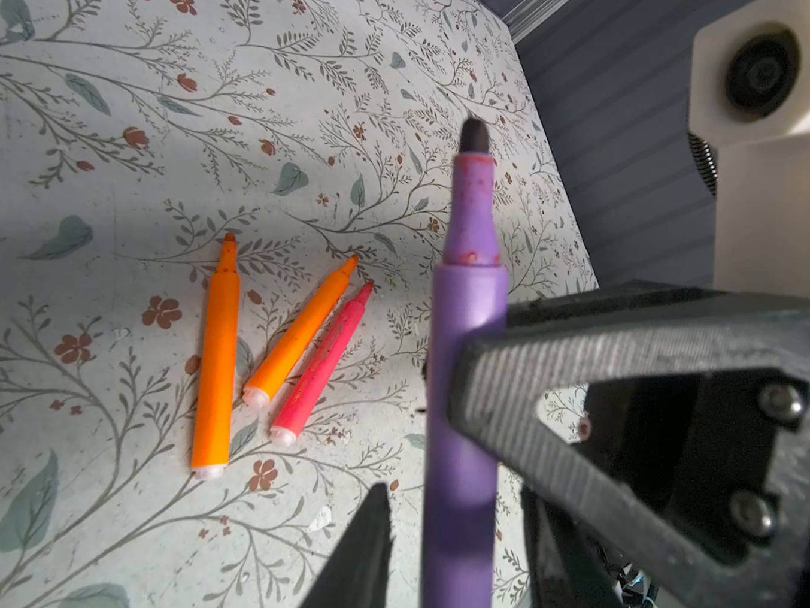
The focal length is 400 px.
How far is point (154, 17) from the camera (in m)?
0.252
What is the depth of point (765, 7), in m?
0.098
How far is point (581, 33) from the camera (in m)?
0.768
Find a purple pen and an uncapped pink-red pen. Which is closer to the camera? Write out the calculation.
Purple pen: pixel (461, 439), depth ≈ 7.5 cm
Uncapped pink-red pen: pixel (321, 365), depth ≈ 25.0 cm
Depths: 7.5 < 25.0
Closer to the camera: purple pen
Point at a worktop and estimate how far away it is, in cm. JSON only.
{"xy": [39, 99], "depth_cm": 19.5}
